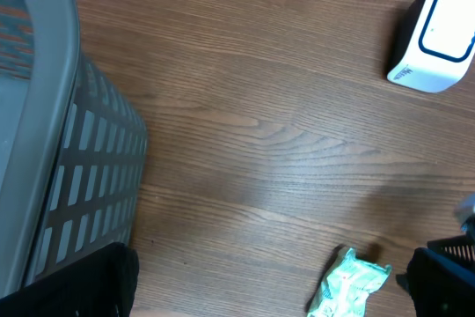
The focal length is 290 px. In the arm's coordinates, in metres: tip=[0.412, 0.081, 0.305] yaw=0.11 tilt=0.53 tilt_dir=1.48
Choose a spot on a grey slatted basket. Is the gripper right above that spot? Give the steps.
Grey slatted basket: pixel (38, 128)
Where the gripper would land: (243, 196)
Gap right in the picture: about -0.103 m
Gap up in the picture: about 0.050 m
Picture right, in the arm's axes = (cos(yaw), sin(yaw)) = (cos(0.11), sin(0.11)) = (0.994, 0.110)
Picture up, in the arm's axes = (-sin(yaw), cos(yaw)) = (-0.110, 0.994)
Move = gap right * picture right + gap up * picture up = -0.103 * (0.994, 0.110) + 0.050 * (-0.110, 0.994) = (-0.108, 0.038) m
Goal = tip + move = (0.412, 0.081) + (-0.108, 0.038) = (0.304, 0.119) m
Distance to move = sqrt((-0.108)^2 + 0.038^2) = 0.114 m
Lined up (within 0.02 m)? 0.114 >= 0.02, so no
